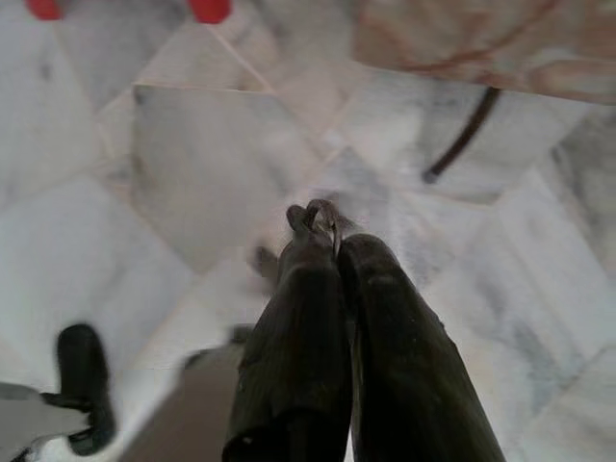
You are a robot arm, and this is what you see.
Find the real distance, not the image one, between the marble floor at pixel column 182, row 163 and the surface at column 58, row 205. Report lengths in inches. 8.3 inches
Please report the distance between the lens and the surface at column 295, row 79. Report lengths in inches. 26.6 inches
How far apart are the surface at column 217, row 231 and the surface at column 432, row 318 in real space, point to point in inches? 23.6 inches
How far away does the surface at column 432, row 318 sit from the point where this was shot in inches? 2.6 inches
